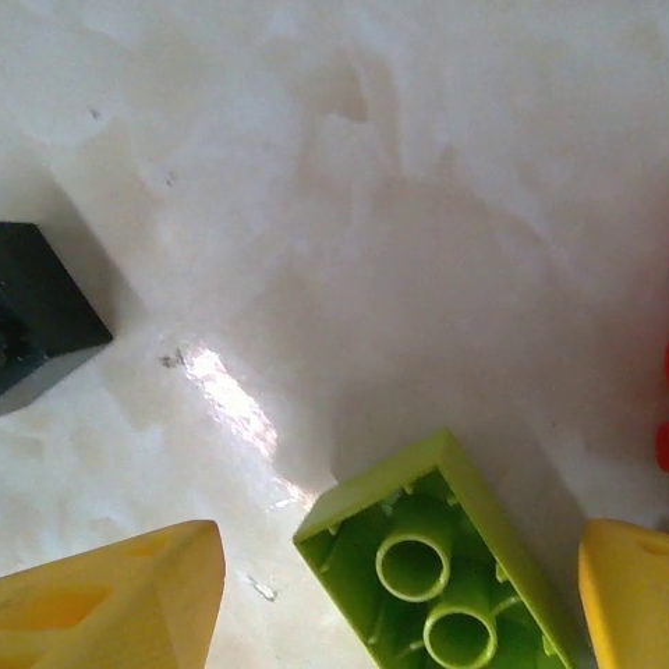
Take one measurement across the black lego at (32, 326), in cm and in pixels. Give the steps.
Physical size ≈ 3.8 cm
Edges: (32, 225), (32, 399)
Size in pixels = 399 − 225 = 174 px
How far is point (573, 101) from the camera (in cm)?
10.0
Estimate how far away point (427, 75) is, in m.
0.103
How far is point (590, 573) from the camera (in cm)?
9.0
